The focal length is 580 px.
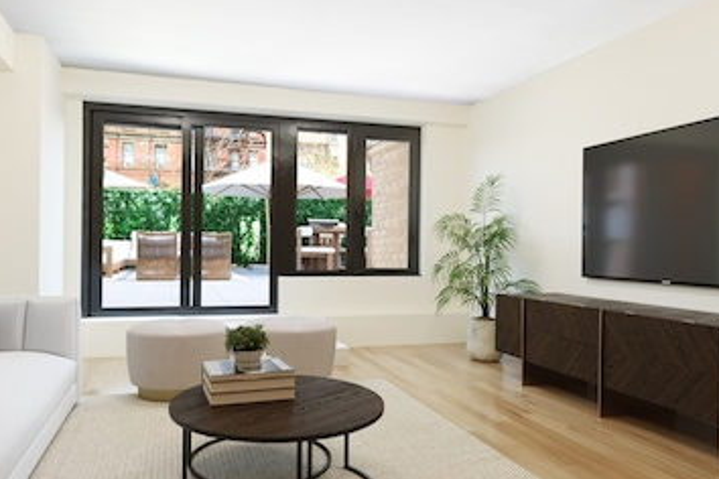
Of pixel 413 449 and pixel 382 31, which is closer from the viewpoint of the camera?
pixel 413 449

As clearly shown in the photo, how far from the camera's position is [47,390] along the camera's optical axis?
9.32 ft

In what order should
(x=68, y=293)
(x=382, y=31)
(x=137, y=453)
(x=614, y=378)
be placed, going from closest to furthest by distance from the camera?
(x=137, y=453) → (x=614, y=378) → (x=382, y=31) → (x=68, y=293)

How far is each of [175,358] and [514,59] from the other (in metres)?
3.60

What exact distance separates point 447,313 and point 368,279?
3.17ft

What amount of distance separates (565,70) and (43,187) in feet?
14.3

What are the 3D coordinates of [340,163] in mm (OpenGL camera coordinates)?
(-219, 835, -6372)

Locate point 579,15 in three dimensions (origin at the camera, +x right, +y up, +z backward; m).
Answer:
(1.49, 1.52, -3.95)

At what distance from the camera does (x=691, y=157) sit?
367cm

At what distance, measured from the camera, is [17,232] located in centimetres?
432

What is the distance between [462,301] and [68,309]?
3721 mm

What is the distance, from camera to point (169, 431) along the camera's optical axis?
3.29 m

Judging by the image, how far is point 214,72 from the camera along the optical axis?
5.28 meters

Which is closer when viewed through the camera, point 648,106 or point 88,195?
point 648,106

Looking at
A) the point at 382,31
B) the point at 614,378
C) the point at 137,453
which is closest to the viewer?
the point at 137,453

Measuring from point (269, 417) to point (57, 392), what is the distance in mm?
1480

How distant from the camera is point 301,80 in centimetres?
552

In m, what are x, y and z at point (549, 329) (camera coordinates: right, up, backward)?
(1.39, -0.67, -4.27)

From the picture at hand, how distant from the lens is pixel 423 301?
6454 mm

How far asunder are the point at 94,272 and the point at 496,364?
3901 mm

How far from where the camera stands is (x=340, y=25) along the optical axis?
415 centimetres

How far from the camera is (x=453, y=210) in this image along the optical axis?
6545 millimetres

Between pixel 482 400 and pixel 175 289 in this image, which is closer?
pixel 482 400
